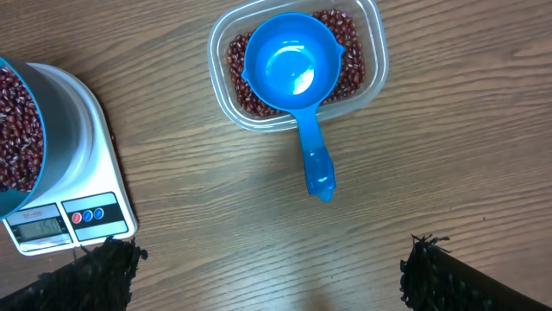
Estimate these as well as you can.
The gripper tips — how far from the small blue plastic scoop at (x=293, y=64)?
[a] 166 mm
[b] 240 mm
b
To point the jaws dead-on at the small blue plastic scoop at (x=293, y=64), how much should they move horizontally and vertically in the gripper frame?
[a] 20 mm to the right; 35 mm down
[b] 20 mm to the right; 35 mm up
b
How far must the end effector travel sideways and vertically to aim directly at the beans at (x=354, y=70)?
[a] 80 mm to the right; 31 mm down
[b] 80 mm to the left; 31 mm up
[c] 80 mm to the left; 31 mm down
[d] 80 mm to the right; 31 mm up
d
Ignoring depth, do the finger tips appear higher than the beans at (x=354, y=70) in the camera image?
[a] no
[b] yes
a
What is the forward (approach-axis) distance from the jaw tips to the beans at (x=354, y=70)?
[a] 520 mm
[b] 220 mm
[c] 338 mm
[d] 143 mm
b
